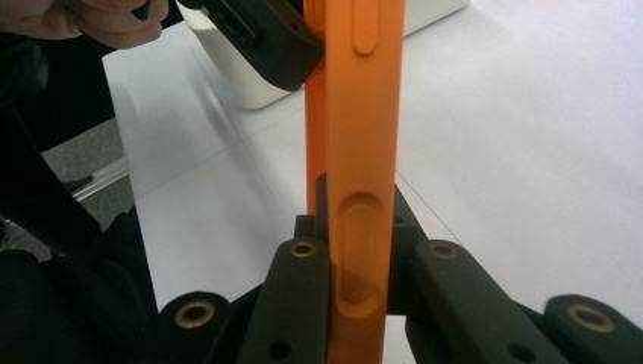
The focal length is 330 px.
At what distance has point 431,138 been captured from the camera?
0.26 metres

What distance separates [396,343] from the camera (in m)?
0.19

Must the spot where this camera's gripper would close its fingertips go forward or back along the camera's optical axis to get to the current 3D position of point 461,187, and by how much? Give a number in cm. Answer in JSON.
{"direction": "forward", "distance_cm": 12.4}

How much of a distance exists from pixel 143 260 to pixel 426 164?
266 millimetres

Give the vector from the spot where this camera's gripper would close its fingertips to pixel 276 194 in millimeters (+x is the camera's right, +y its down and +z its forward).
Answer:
(-44, 4, 152)

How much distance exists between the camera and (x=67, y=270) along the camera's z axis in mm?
297

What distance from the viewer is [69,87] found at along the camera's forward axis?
1001 millimetres

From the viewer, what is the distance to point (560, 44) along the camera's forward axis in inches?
11.42

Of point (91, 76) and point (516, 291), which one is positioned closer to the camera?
point (516, 291)

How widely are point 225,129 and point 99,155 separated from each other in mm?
1404

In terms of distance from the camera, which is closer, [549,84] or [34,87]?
[549,84]

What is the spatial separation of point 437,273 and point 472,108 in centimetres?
24.5

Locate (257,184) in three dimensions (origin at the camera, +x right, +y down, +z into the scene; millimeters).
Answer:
(-53, 2, 274)

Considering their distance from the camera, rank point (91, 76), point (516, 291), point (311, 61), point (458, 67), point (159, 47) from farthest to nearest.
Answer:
point (91, 76), point (159, 47), point (458, 67), point (516, 291), point (311, 61)

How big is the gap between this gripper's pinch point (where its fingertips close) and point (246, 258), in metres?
0.15

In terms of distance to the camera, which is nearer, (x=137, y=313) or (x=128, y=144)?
(x=137, y=313)

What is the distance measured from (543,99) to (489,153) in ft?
0.23

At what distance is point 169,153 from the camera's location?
0.31 m

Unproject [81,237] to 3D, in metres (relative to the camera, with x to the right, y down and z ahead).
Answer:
(-0.323, 0.075, 0.440)

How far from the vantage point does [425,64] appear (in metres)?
0.31

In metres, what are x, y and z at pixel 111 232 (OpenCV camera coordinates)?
(-0.246, 0.060, 0.384)

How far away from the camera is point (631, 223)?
0.660 feet

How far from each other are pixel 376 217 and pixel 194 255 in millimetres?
218

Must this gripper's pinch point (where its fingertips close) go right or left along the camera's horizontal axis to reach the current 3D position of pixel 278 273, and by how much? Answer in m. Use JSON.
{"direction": "left", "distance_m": 0.017}

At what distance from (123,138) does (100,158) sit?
130.4cm

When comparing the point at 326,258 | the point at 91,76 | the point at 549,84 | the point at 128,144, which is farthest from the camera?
the point at 91,76

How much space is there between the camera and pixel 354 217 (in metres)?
0.07
